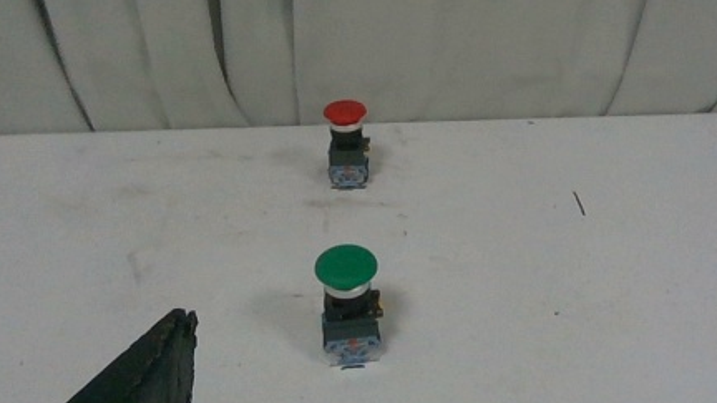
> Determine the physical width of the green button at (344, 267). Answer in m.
0.037 meters
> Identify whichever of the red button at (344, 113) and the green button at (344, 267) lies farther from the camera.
the red button
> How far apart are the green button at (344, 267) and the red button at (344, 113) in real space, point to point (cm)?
21.2 centimeters
